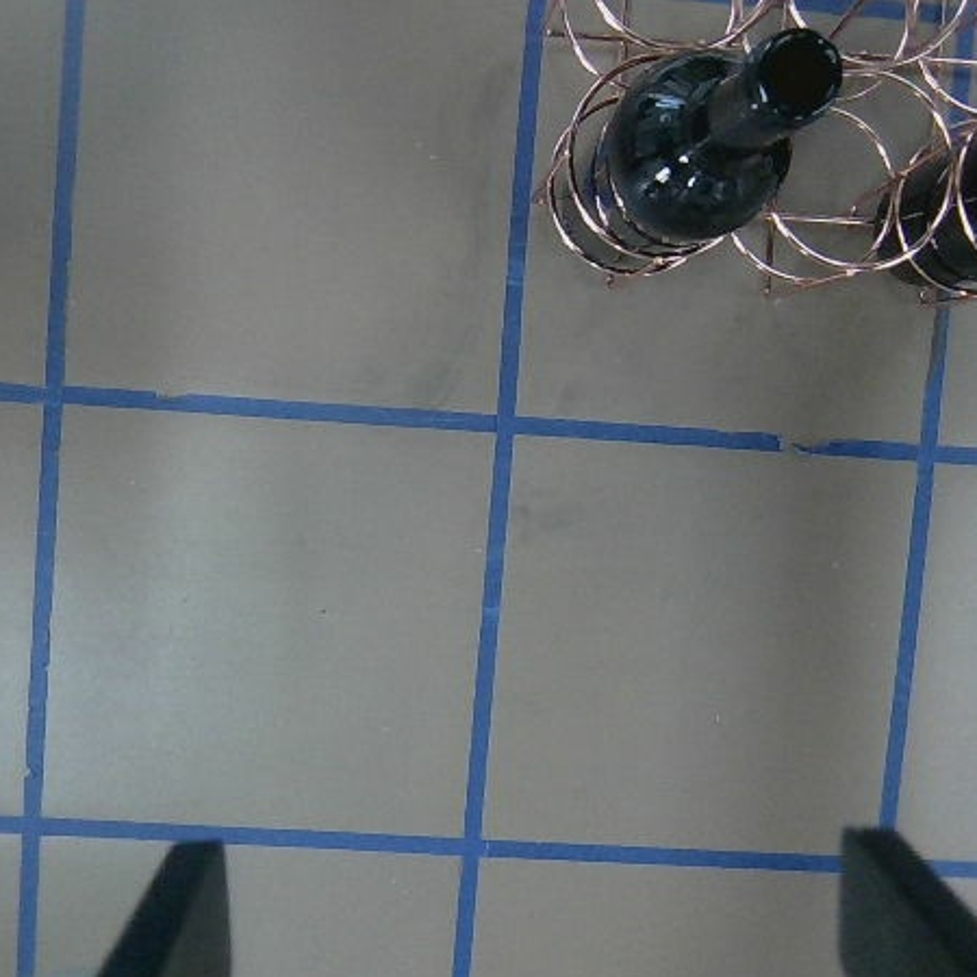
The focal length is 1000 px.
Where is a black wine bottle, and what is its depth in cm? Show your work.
Position in the image: (691, 159)
Opposite edges: (633, 84), (782, 177)
Size in pixels = sqrt((782 - 633)^2 + (177 - 84)^2) = 176 px
Real size ≈ 6.7 cm
Distance from the camera = focal length * real size / size in pixels = 1000 * 6.7 / 176 = 38.1 cm
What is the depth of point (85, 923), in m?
0.559
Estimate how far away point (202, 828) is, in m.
0.558
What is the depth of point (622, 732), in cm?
56.5
